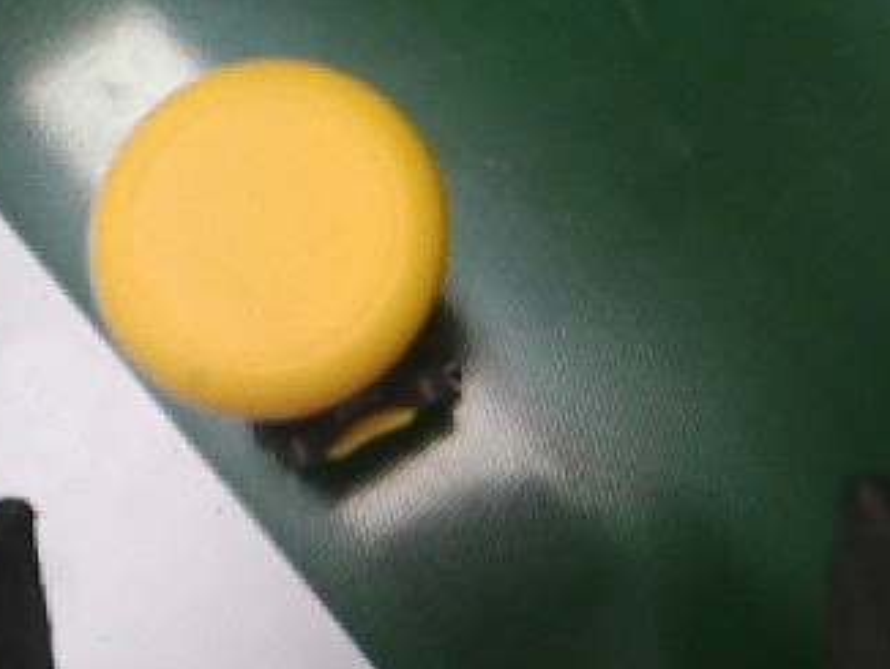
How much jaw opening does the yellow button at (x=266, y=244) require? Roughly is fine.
Approx. 4 cm
